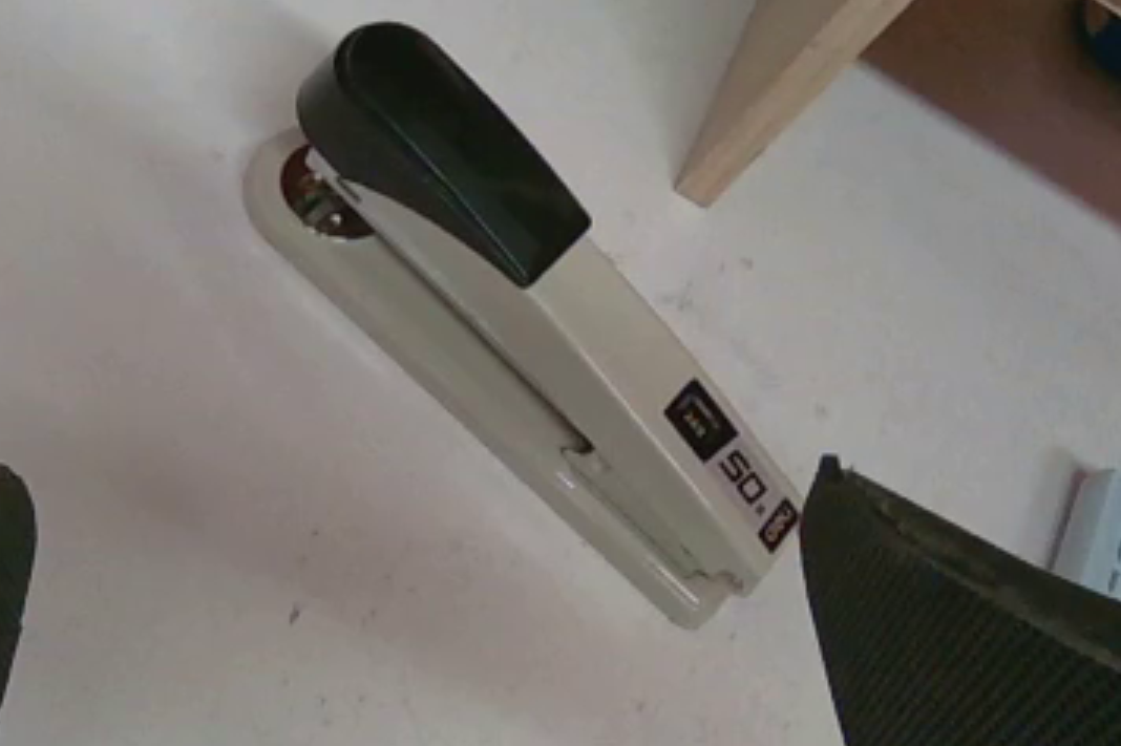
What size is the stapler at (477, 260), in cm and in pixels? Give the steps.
Real size ≈ 14.1 cm
Edge pixels: (301, 94), (780, 546)
Apparent size = sqrt((780 - 301)^2 + (546 - 94)^2) = 659 px
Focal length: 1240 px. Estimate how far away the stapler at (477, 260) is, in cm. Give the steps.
Depth = focal length * real size / apparent size = 1240 * 14.1 / 659 = 26.5 cm
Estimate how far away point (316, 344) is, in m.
0.287
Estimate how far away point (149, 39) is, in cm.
30.9
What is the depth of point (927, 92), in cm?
39.9
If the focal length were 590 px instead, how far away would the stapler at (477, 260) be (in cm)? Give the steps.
Depth = focal length * real size / apparent size = 590 * 14.1 / 659 = 12.6 cm
